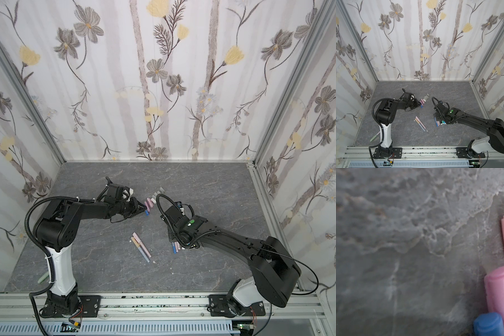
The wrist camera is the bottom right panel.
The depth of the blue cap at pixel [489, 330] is 82 mm.
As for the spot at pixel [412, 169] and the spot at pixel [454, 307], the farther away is the spot at pixel [454, 307].
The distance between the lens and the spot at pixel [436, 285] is 79 mm.
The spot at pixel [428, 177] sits 69 mm from the camera.
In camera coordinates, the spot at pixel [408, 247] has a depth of 71 mm.
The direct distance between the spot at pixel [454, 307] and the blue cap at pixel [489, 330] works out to 19 mm.
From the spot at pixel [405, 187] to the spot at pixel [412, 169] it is 6 mm.
